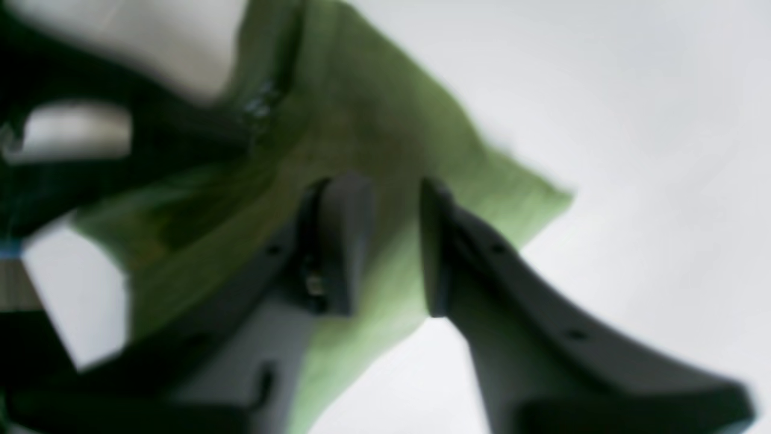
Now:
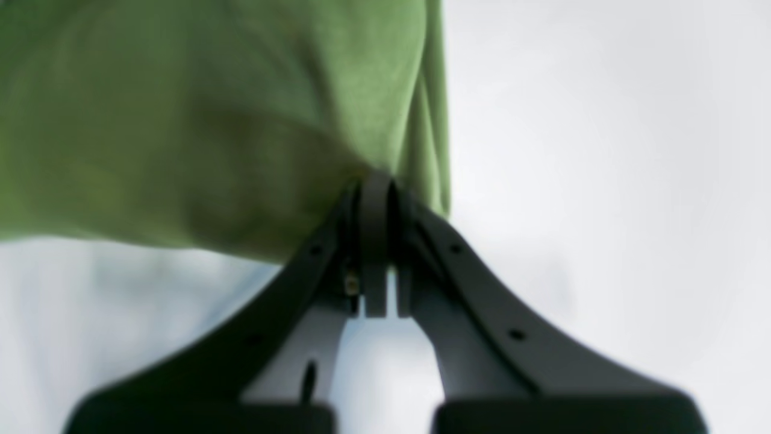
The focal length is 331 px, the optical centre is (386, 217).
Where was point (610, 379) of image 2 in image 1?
on the gripper
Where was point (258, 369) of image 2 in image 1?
on the gripper
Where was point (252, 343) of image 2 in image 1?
on the gripper
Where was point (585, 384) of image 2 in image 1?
on the gripper
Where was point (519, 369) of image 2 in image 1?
on the gripper
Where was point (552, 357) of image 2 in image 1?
on the gripper
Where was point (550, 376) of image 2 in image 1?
on the gripper
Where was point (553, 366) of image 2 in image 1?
on the gripper
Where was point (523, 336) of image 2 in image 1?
on the gripper
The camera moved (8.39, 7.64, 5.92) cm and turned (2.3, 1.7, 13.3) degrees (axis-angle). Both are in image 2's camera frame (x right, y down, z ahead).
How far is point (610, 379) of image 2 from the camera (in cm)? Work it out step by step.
In image 1: it moves with the camera, so can't triangulate
Depth ~ 5.0 cm
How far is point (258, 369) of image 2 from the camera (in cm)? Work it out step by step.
In image 1: it moves with the camera, so can't triangulate
Depth ~ 5.2 cm
